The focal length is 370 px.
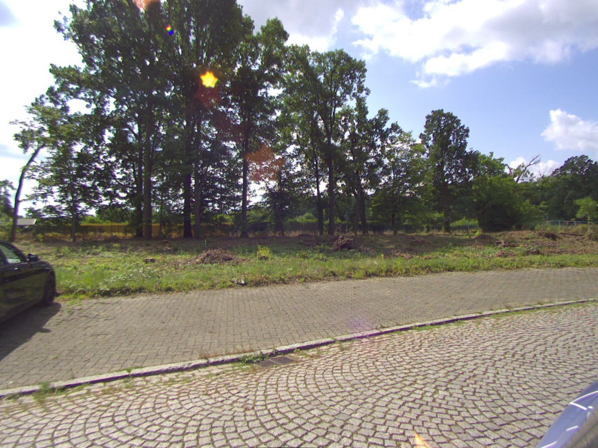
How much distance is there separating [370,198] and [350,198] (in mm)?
5411

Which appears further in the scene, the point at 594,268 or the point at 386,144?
the point at 386,144

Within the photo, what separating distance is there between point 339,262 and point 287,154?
35406 millimetres

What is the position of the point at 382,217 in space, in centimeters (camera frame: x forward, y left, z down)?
(5508, -1231, -87)

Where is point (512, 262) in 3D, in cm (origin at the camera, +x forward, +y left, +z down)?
(1431, -801, 140)

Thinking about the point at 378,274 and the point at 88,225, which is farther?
the point at 88,225

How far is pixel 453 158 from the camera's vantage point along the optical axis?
227ft

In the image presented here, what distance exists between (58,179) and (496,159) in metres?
78.6

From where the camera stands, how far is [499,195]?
212 feet

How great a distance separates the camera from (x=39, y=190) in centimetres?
3316

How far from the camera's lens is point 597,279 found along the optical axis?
11169mm

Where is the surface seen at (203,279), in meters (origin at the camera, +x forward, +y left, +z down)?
(10.09, 2.62, 1.47)

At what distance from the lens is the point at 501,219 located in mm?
63987

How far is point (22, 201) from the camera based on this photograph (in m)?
32.7

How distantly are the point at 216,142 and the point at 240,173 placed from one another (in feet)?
14.3

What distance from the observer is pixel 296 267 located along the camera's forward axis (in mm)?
11353

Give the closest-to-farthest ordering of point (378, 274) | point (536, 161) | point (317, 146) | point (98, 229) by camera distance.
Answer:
point (378, 274), point (98, 229), point (317, 146), point (536, 161)

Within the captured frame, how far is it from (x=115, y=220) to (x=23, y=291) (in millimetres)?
50680

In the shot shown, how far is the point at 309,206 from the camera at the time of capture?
2000 inches

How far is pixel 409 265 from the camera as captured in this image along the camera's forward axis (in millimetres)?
13078

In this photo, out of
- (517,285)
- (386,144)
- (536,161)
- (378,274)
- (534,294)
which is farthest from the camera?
(536,161)

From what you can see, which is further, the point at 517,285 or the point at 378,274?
the point at 378,274

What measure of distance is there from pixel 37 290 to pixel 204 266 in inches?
234
